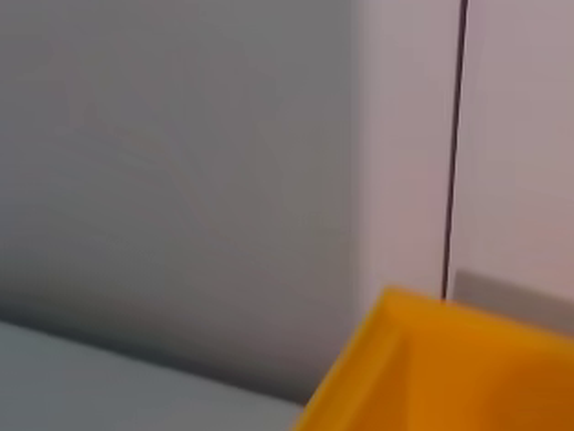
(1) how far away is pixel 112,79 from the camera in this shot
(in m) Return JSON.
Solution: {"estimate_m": 0.396}
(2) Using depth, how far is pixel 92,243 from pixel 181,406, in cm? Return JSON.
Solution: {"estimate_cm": 7.9}
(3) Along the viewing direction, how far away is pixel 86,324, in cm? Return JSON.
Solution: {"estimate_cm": 50.0}
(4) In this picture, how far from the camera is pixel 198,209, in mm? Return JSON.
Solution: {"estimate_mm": 424}
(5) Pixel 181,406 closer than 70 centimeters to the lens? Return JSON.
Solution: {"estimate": true}
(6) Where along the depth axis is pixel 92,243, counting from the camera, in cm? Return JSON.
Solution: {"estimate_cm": 45.9}
